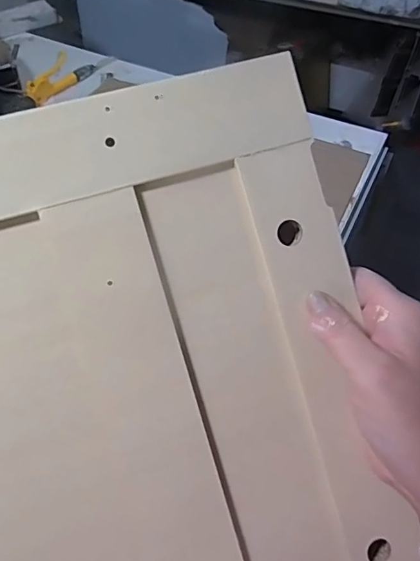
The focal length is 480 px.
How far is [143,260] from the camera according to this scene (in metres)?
0.255

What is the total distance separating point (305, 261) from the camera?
10.72 inches

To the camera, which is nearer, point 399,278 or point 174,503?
point 174,503

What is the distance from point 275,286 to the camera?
0.890ft

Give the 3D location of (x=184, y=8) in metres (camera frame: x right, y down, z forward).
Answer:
(-0.085, -0.914, 1.561)

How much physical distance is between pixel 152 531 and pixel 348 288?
0.168 meters

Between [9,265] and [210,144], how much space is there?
0.123 metres

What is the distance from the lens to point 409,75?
1.469 meters

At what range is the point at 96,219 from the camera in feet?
0.814

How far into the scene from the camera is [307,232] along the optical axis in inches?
10.65

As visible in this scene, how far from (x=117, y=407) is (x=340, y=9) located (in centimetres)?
149.9

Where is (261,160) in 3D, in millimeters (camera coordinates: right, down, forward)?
(28, -66, 264)

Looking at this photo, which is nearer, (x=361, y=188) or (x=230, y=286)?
(x=230, y=286)

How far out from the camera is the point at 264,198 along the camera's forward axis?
10.45 inches

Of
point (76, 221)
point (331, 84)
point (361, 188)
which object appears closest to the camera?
point (76, 221)

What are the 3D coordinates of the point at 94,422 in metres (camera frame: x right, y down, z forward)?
(-0.060, 0.073, 0.257)

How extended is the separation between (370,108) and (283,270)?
1.821 meters

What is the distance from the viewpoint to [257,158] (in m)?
0.263

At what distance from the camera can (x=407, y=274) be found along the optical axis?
7.803ft

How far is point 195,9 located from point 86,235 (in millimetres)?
1599

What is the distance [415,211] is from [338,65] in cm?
103.5

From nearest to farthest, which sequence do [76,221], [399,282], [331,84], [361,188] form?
1. [76,221]
2. [361,188]
3. [331,84]
4. [399,282]

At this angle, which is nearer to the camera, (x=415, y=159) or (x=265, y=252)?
(x=265, y=252)
